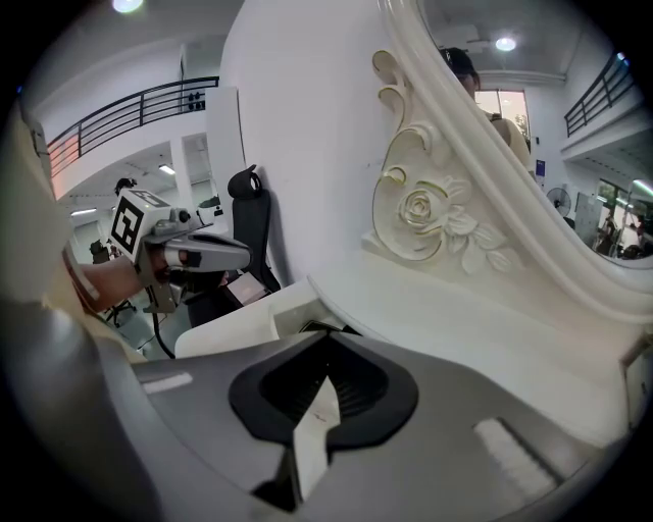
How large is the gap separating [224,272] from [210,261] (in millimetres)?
50

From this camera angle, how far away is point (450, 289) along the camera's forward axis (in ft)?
0.568

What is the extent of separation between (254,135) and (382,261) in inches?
38.67

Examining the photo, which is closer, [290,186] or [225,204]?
[290,186]

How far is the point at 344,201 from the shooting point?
34.7cm

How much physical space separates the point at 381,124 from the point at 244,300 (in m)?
0.902

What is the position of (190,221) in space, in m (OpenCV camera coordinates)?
(-2.511, -0.644, 2.188)

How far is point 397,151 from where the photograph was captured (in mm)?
173

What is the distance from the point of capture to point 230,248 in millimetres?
172

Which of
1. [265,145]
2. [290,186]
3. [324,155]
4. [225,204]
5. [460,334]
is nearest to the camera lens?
[460,334]

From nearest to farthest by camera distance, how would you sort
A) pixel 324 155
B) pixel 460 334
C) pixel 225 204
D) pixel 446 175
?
1. pixel 460 334
2. pixel 446 175
3. pixel 324 155
4. pixel 225 204

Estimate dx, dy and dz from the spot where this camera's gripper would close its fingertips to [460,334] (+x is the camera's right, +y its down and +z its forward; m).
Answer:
(0.139, 0.025, 0.010)

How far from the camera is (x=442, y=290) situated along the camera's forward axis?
177 mm

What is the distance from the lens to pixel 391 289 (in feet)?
0.637

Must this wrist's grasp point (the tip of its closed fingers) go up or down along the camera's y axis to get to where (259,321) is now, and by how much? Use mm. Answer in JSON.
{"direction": "down", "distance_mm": 74}

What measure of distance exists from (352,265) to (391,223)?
0.305 ft

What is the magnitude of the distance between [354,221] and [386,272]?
159 millimetres

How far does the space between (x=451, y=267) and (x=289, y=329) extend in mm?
248

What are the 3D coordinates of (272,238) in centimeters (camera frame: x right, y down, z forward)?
(-36.4, -12.5, 95.8)

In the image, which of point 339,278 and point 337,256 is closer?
point 339,278

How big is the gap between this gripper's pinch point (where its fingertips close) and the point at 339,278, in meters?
0.123

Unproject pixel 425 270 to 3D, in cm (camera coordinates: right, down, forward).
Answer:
(14.2, 2.0, 20.3)

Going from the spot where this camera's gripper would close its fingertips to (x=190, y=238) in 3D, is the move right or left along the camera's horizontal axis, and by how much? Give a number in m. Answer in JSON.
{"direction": "left", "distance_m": 0.178}

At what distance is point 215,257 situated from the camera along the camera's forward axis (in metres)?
0.159

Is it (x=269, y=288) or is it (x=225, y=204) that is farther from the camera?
(x=225, y=204)

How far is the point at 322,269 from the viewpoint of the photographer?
0.829 feet

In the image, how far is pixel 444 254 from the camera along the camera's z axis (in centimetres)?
17.4
